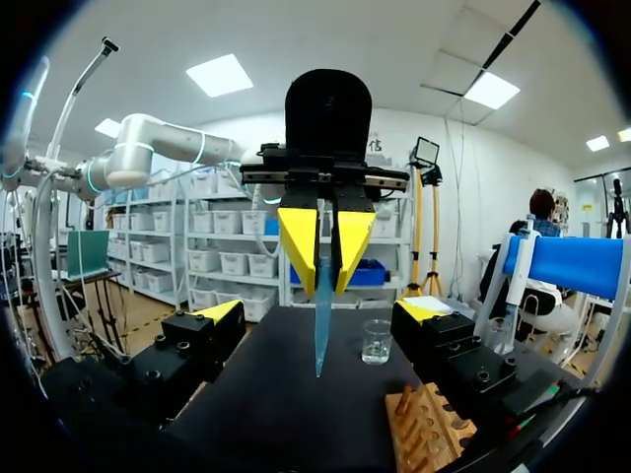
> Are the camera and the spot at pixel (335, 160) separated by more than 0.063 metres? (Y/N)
Y
